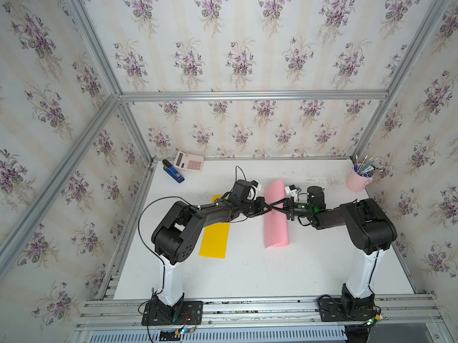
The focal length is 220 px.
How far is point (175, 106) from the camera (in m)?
1.027
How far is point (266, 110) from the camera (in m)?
1.063
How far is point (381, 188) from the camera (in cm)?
106.1
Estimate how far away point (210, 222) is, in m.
0.620
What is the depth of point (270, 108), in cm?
105.2
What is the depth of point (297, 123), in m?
1.111
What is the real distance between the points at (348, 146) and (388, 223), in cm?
76.8
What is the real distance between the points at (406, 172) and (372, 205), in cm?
46.9
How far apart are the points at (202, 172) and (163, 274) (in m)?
0.669
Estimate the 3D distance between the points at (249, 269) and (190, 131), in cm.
73.1
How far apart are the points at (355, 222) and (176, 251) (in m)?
0.446
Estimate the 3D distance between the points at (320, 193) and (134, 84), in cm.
90.3
